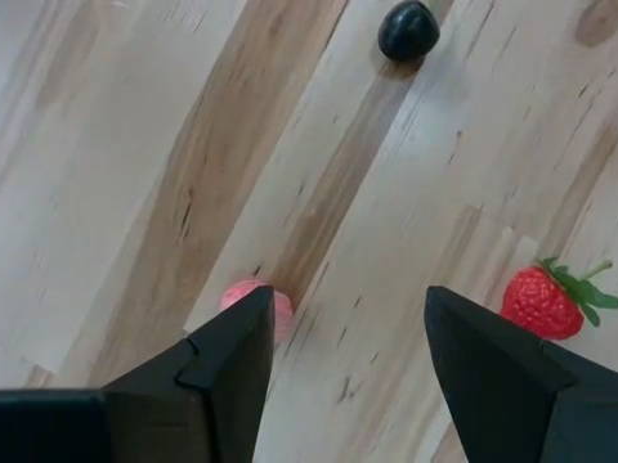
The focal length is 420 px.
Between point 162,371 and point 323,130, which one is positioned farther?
point 323,130

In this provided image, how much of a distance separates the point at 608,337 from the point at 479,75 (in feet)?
0.454

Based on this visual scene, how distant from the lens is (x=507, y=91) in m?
0.195

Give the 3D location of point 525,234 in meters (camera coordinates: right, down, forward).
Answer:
(0.102, 0.002, 0.193)

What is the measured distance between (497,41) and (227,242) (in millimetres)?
160

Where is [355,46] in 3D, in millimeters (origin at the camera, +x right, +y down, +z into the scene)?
(22, -88, 198)

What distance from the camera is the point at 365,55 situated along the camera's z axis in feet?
0.648

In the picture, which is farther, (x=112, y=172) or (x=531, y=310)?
(x=112, y=172)

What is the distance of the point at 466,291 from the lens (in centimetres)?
19.4

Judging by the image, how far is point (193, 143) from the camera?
20.0 centimetres

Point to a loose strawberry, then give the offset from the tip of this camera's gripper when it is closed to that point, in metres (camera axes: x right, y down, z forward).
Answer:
[545,299], offset (0.083, 0.007, 0.056)

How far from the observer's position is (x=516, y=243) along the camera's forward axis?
19.4cm

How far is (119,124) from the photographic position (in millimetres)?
202

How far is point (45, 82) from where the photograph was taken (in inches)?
8.01

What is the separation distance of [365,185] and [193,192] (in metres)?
0.081

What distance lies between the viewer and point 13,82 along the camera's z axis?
0.669ft

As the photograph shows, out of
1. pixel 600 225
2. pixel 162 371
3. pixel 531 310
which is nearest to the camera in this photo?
pixel 162 371

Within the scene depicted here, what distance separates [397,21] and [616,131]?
117mm
